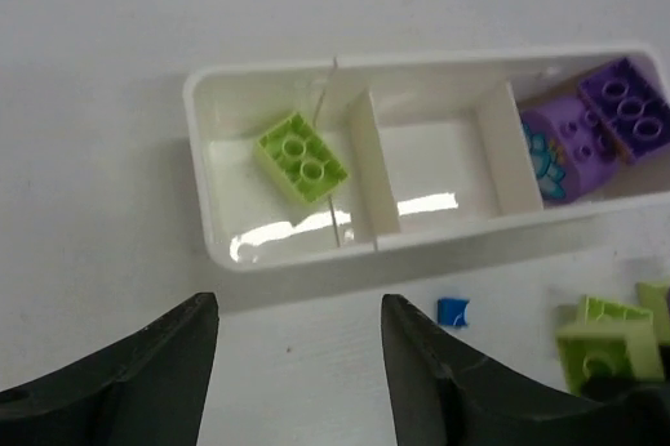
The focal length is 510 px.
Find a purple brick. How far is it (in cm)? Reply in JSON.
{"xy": [642, 123], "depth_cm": 28.1}
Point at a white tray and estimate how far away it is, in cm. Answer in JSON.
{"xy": [424, 132], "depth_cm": 31.7}
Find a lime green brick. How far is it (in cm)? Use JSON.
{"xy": [292, 152], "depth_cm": 27.8}
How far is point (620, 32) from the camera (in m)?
0.379
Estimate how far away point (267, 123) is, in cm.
28.4
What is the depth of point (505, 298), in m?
0.311
